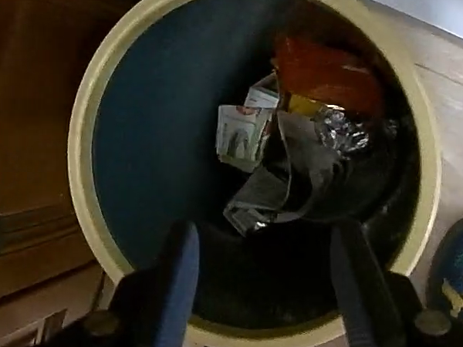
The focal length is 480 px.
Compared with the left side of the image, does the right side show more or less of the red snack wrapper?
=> more
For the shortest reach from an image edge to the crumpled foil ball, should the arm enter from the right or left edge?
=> right
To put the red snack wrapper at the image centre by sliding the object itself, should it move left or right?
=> left
